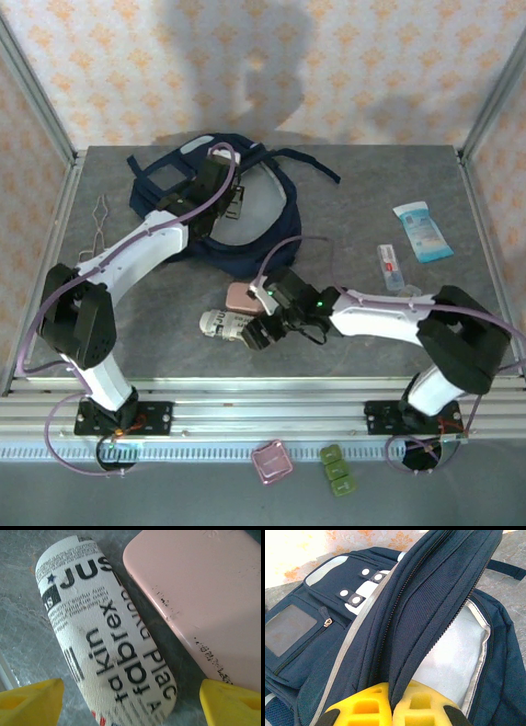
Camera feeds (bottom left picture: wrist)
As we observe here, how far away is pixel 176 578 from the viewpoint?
9.8cm

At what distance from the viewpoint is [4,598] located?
0.183m

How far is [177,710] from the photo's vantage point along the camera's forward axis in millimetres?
117

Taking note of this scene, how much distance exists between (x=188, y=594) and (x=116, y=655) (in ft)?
0.187

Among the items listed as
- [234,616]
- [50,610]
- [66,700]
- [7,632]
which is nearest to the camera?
[234,616]

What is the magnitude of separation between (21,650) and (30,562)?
9.8cm

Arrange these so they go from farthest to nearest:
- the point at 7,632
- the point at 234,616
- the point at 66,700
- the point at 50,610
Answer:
the point at 7,632 > the point at 66,700 > the point at 50,610 > the point at 234,616

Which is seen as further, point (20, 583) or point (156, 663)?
point (20, 583)

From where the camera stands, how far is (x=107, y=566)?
0.386ft

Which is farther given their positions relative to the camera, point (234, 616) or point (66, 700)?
point (66, 700)

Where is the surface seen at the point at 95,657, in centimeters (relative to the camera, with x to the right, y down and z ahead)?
(-2.2, 1.9, 9.9)

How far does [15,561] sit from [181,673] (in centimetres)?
21.6

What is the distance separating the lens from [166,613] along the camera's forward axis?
9.7 cm

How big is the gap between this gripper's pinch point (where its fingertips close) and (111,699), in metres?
0.015

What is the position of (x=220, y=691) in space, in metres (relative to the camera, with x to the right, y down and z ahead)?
(0.042, 0.031, 0.075)

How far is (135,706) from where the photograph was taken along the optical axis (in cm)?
9.5

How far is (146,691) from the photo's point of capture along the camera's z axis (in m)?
0.096

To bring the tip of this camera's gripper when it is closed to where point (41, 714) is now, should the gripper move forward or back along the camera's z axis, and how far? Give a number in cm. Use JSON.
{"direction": "back", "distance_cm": 2.2}

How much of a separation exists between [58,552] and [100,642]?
8.0cm

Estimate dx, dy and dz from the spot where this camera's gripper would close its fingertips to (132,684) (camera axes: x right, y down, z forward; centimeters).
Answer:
(0.0, 0.0, 0.2)

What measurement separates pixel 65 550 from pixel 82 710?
5.28 inches

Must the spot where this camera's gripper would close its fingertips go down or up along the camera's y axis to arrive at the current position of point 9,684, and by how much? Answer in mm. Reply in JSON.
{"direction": "down", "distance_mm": 26}

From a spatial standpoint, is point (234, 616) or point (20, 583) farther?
point (20, 583)

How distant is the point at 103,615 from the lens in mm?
105

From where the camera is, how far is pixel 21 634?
0.169 m

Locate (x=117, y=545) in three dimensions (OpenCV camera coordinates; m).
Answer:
(-0.013, -0.075, 0.147)
